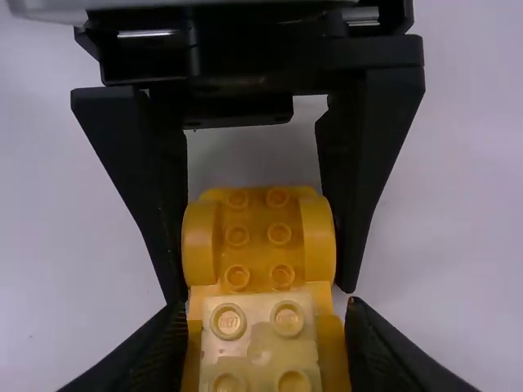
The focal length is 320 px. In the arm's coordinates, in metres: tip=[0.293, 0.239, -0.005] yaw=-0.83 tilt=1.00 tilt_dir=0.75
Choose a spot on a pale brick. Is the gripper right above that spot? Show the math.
Pale brick: pixel (259, 343)
Going straight down, the gripper lands at: (264, 317)
Offset right in the picture ≈ -0.001 m
Offset up in the picture ≈ -0.007 m
Picture right, in the arm's axes = (cos(yaw), sin(yaw)) = (cos(-0.83), sin(-0.83)) = (0.675, -0.738)
Picture up, in the arm's axes = (-sin(yaw), cos(yaw)) = (0.738, 0.675)
Move = offset right × picture right + offset up × picture up = -0.001 × (0.675, -0.738) + (-0.007) × (0.738, 0.675) = (-0.006, -0.004) m
New position = tip + move = (0.293, 0.239) + (-0.006, -0.004) = (0.287, 0.235) m
Length of the move = √((-0.006)² + (-0.004)²) = 0.007 m
Lined up (within 0.02 m)? 0.007 < 0.02, so yes
